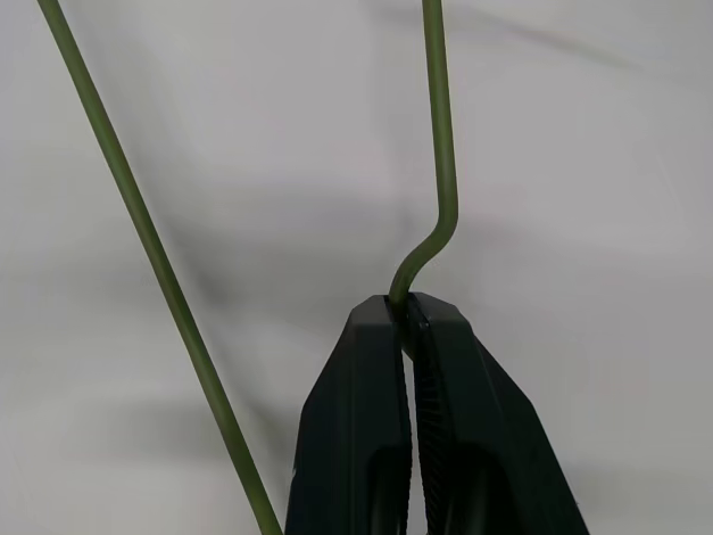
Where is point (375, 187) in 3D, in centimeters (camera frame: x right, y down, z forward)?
(0.6, -2.2, 12.6)

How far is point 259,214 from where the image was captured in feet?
0.391

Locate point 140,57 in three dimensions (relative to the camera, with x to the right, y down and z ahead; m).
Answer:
(-0.056, -0.055, 0.115)

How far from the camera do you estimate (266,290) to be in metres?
0.116

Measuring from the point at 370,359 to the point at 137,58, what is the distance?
10.1 centimetres

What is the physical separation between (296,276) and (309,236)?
1.2cm

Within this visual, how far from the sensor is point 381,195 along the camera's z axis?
0.126 metres

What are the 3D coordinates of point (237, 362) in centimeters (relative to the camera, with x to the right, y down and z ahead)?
(-2.9, 2.3, 10.8)

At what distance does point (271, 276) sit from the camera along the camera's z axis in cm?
11.7

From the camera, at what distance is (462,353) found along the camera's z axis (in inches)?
2.80

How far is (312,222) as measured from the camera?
12.3 cm

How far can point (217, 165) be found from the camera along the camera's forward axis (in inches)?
4.63

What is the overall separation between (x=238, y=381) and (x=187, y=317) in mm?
20

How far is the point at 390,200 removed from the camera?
0.413ft

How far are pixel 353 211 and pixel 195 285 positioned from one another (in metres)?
0.046

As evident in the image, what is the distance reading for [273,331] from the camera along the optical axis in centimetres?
11.4
